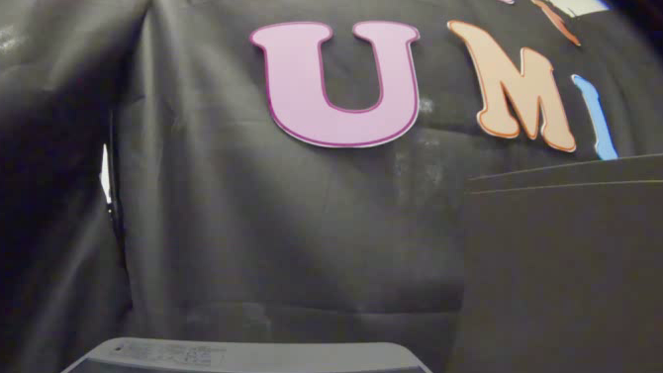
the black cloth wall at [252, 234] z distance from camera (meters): 0.52
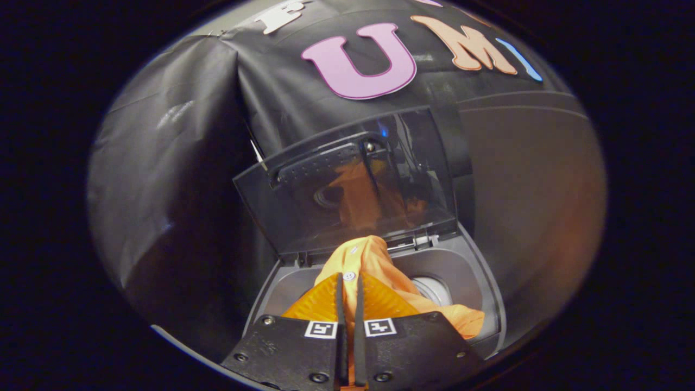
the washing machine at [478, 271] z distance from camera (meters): 0.17
